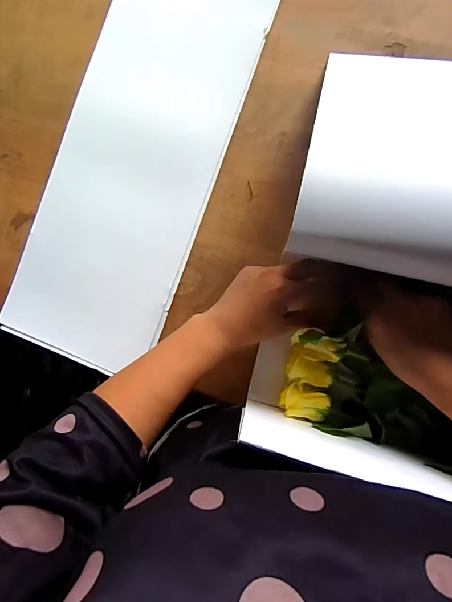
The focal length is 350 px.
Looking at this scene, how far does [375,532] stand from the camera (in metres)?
0.204

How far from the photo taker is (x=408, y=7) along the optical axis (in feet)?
1.317

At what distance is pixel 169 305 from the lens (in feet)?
1.443

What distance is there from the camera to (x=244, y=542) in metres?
0.194

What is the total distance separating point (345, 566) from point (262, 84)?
1.502ft

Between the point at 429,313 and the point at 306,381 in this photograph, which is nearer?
the point at 429,313

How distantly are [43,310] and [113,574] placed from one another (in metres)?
0.344

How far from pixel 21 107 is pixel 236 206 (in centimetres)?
32.2

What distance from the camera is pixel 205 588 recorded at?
176 millimetres

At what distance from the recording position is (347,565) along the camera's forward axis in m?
0.190

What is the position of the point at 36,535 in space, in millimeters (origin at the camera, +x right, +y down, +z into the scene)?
(-119, 144, 226)

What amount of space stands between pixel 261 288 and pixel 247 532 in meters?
0.180

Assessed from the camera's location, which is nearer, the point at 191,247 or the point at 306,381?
the point at 306,381

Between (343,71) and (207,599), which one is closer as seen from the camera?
(207,599)

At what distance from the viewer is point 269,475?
0.776 ft

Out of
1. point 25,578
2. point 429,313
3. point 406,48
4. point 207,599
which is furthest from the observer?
point 406,48

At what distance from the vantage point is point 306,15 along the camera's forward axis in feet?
1.331

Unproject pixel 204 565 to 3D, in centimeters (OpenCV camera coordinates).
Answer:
(-1.2, 12.6, 18.4)

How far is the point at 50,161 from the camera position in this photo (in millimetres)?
438

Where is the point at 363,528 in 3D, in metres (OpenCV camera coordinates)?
(0.071, 0.118, 0.205)

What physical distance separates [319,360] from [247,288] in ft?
0.318

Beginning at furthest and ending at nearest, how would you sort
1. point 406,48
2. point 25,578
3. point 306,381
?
point 406,48
point 306,381
point 25,578

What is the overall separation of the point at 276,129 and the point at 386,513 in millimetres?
390
